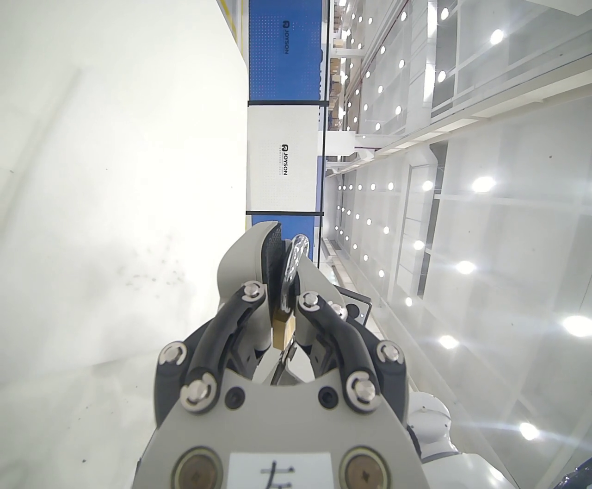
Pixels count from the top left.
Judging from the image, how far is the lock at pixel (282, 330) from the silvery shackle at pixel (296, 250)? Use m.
Roughly 0.05 m.

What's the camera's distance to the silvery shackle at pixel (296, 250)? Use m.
Roughly 0.12 m.

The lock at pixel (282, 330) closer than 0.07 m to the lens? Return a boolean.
False

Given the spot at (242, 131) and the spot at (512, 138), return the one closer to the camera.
The spot at (242, 131).

